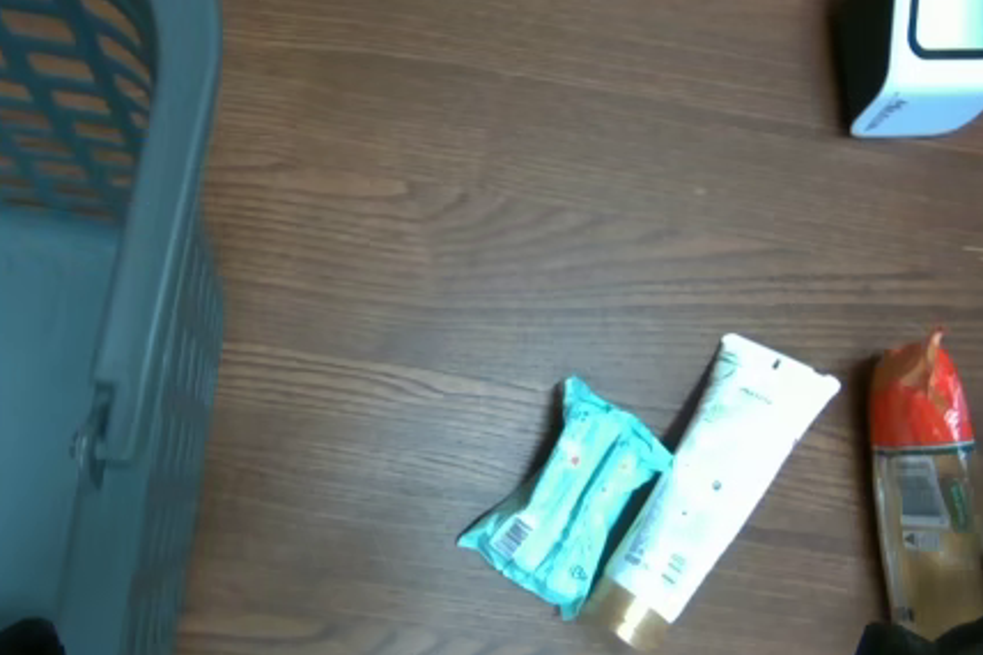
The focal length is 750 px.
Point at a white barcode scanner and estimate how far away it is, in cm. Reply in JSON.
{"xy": [926, 31], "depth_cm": 46.8}
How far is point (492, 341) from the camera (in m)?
0.484
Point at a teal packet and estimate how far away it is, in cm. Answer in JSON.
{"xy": [538, 536], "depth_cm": 44.3}
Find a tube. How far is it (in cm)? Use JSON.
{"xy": [768, 394], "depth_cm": 46.3}
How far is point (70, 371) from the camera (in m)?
0.451
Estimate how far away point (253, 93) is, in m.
0.491
